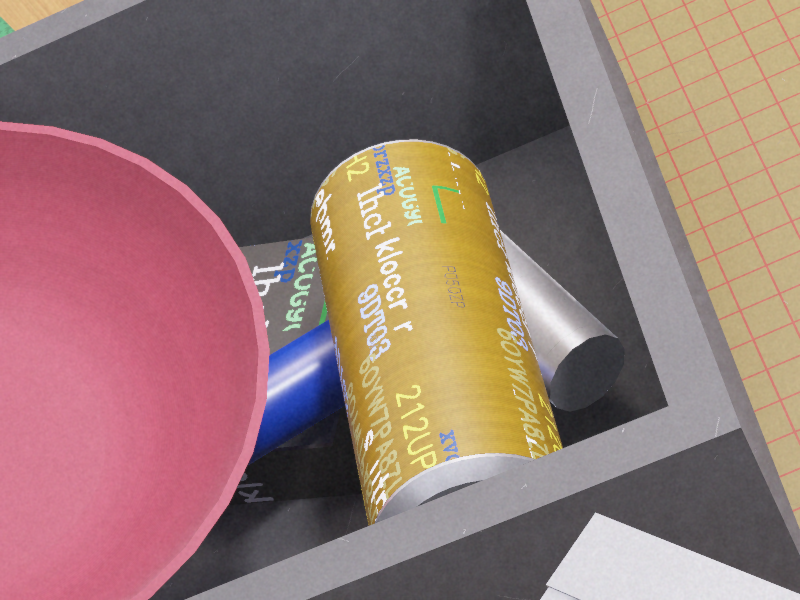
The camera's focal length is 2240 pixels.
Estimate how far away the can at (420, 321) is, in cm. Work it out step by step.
Real size ≈ 5.1 cm
Opposite edges: (334, 346), (517, 293)
Size in the image = √((517 − 334)² + (346 − 293)²) = 191 px
Distance = focal length × real size / size in the image = 2240 × 5.1 / 191 = 59.8 cm
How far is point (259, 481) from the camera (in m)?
0.694
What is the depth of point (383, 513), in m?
0.554
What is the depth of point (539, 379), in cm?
58.5
